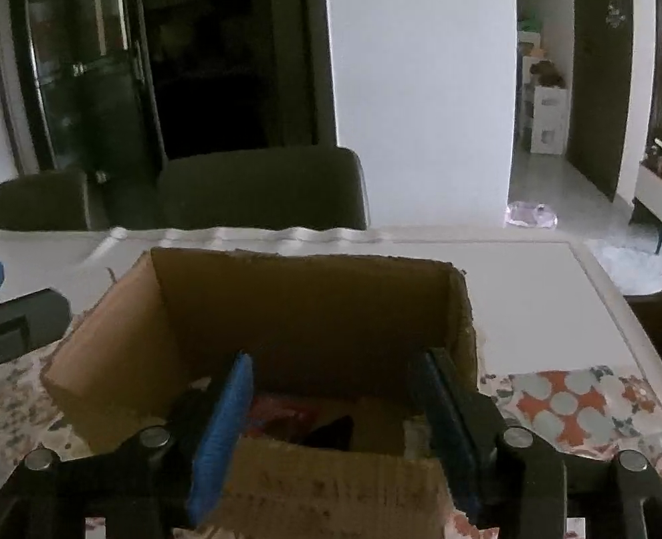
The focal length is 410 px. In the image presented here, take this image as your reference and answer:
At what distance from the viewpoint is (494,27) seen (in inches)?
41.18

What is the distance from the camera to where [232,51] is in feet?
4.49

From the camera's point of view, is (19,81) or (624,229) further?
(624,229)

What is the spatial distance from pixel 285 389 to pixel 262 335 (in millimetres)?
61

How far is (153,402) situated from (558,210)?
2.52 meters

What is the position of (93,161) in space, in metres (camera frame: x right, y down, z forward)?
(-1.092, -0.478, 1.617)

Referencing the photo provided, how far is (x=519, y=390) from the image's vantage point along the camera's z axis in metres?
0.34

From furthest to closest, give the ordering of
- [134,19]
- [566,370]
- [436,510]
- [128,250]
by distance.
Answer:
[134,19] → [128,250] → [566,370] → [436,510]

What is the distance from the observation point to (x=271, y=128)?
1.52 m

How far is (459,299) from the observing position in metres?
0.23

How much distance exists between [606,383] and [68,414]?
0.44 m

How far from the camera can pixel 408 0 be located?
1.04 meters

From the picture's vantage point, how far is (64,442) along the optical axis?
313mm

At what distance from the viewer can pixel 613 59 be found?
79.58 inches

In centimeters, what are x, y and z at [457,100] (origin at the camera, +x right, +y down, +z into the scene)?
(40.3, -53.4, 119.6)

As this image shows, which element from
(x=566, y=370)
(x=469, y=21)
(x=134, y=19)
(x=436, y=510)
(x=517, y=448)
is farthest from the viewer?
(x=134, y=19)

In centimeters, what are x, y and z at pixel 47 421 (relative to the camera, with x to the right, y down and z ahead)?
(-29.2, 16.1, 33.2)

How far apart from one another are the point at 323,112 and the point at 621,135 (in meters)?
2.10

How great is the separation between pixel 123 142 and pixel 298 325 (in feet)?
5.30

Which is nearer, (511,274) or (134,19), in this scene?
(511,274)

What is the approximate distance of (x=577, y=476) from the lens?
63 millimetres

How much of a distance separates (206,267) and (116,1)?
1571mm

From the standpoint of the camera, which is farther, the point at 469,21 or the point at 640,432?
the point at 469,21
